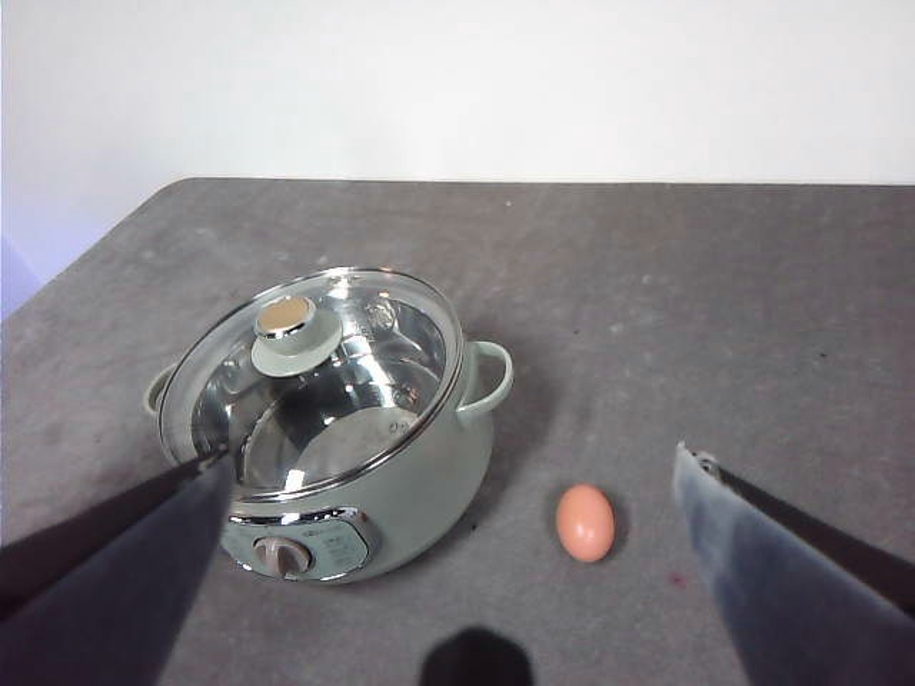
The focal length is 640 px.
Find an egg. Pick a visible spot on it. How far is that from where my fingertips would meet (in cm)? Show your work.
Where the fingertips would meet: pixel (468, 465), depth ≈ 13.4 cm
Egg: pixel (584, 522), depth ≈ 46.8 cm
Ahead = object depth - fingertip depth = 46.8 - 13.4 = 33.4 cm
Right of the fingertips ≈ 8.3 cm
Down from the fingertips ≈ 10.6 cm
Total distance = sqrt(ahead^2 + right^2 + down^2) = sqrt(33.4^2 + 8.3^2 + 10.6^2) = 36.0 cm
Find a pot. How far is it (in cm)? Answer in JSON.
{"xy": [416, 492], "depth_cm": 44.9}
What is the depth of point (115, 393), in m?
0.735
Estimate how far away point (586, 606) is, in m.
0.462
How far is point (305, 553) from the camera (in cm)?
43.6
